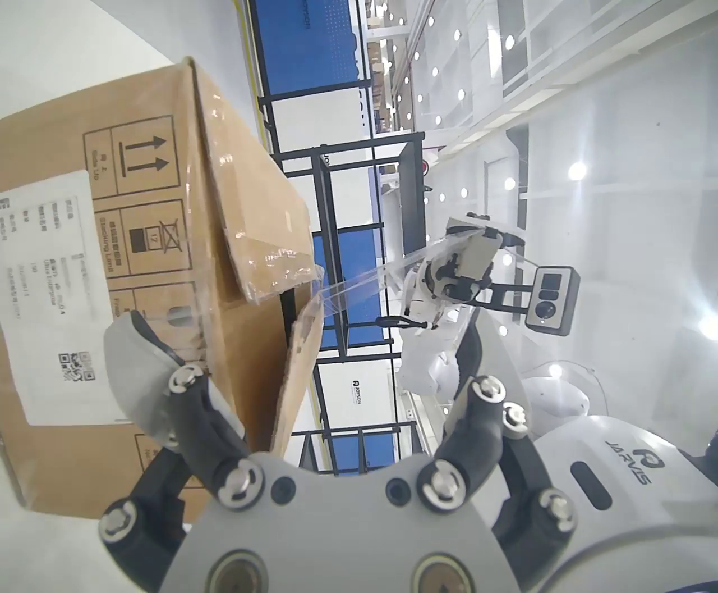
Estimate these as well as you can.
(1) Depth difference? the surface at (363,395) vs. the surface at (238,40). Use a full sentence.
Solution: Relative to the surface at (238,40), the surface at (363,395) is further back by 1.52m.
(2) the camera and the surface at (378,534) less than 0.082m apart? Return a boolean.
Solution: true
(3) From the camera, how far is the surface at (437,201)? Use a full sentence.
Solution: The estimated depth of the surface at (437,201) from the camera is 5.83m.
(4) Assess if the surface at (312,23) is at a larger distance from the camera than the surface at (534,45). Return a boolean.
Solution: false
(5) From where this photo was taken, how far away is the surface at (435,26)? Use a full sentence.
Solution: The surface at (435,26) lies at roughly 4.04m from the camera.
